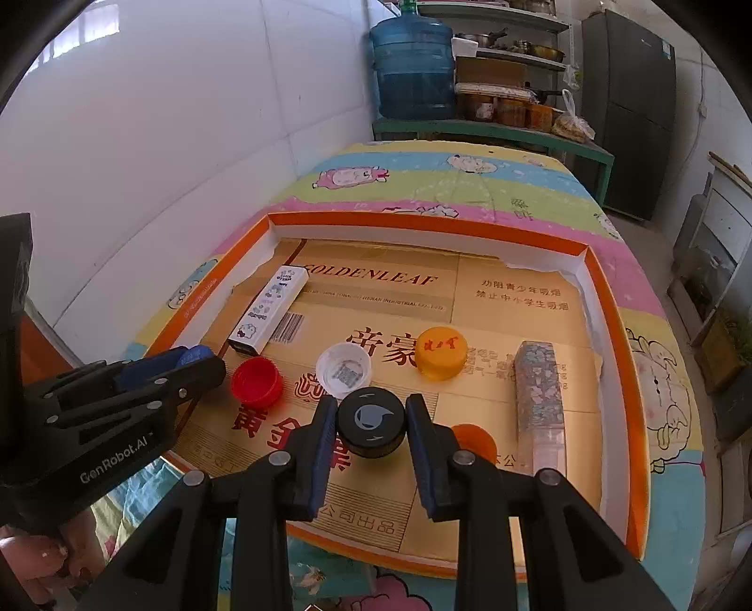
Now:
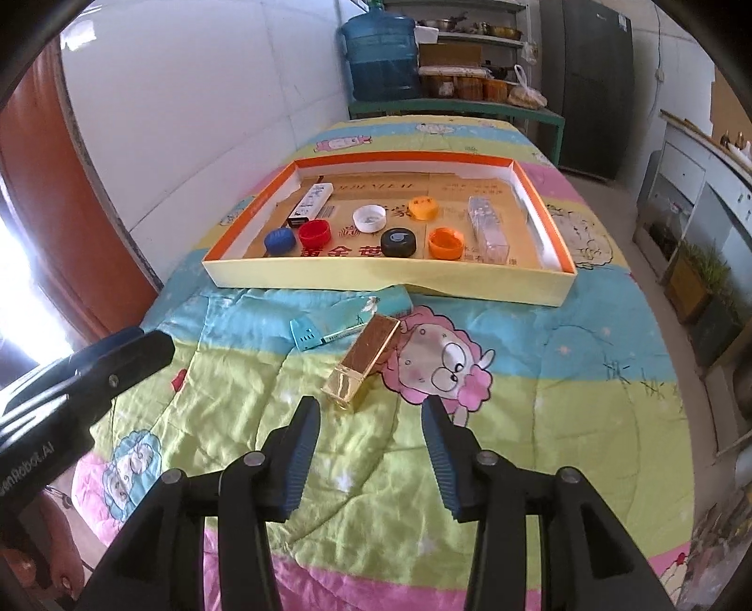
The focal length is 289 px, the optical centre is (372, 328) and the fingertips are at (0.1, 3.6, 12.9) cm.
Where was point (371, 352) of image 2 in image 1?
out of view
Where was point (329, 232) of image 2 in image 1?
[278, 387]
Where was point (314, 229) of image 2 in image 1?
[254, 379]
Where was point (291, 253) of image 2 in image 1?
[224, 407]
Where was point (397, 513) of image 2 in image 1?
out of view
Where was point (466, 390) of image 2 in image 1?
out of view
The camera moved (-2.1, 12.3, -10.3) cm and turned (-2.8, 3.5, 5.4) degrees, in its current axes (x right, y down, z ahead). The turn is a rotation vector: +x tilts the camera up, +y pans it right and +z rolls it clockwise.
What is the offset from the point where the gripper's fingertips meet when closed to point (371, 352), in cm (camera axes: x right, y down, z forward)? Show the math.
In image 1: out of view, so can't triangulate
Depth by eye ~ 16.5 cm
Right of the camera = (x - centre x) * depth / focal length = (371 - 372) * 16.5 / 289 = -0.1 cm
Down from the camera = (y - centre y) * depth / focal length = (352 - 328) * 16.5 / 289 = 1.4 cm
From the fingertips = (right, down, depth) - fingertips = (-0.1, 1.4, 16.5) - (0.1, 3.6, 12.9) = (-0.2, -2.2, 3.6) cm
Would the fingertips close on that exact spot? no
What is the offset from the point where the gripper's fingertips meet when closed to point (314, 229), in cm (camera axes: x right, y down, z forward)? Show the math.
In image 1: (254, 379)
Lens distortion: small
Without the rotation = (254, 379) rotated by (2.8, -3.5, -5.4) degrees = (239, 378)
Disparity in y = 378 - 229 = 149 px
Pixels from centre = 378 - 328 = 50 px
Depth = (focal length * move down - pixels from centre * move ahead) / disparity = (289 * 12.3 - 50 * (-10.3)) / 149 = (3554.7 - (-515)) / 149 = 4069.7 / 149 = 27.3 cm
Right of the camera ~ -5.8 cm
Down from the camera ~ -9.9 cm
From the fingertips = (right, down, depth) - fingertips = (-5.8, -9.9, 27.3) - (0.1, 3.6, 12.9) = (-5.9, -13.5, 14.4) cm
Would the fingertips close on that exact spot? no
